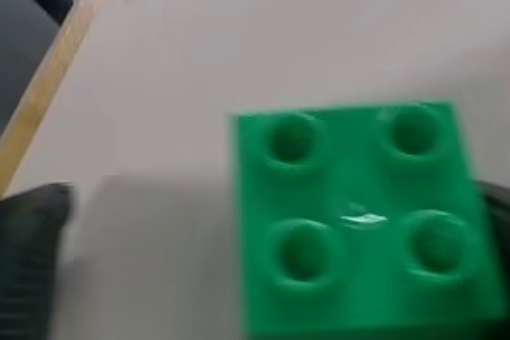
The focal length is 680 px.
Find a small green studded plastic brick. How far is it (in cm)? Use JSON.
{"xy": [370, 263], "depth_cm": 7.8}
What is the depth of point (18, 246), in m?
0.08
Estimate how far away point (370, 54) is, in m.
0.12
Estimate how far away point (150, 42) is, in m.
0.13
